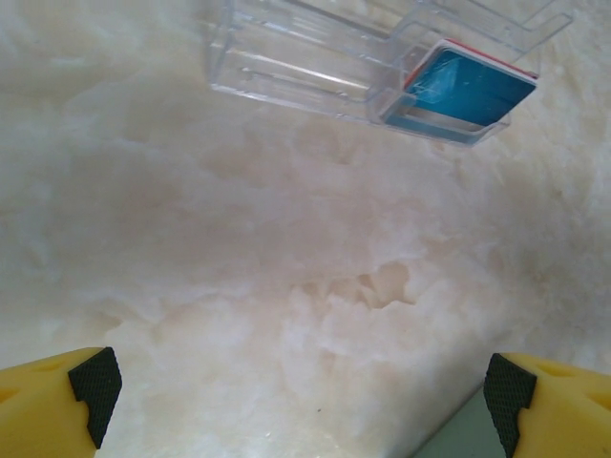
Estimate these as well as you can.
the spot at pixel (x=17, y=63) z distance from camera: 14.6cm
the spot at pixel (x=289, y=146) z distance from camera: 20.2cm
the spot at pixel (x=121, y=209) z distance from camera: 15.7cm
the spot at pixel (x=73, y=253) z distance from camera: 14.7cm
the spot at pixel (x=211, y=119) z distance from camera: 18.2cm
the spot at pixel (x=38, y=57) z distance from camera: 15.0cm
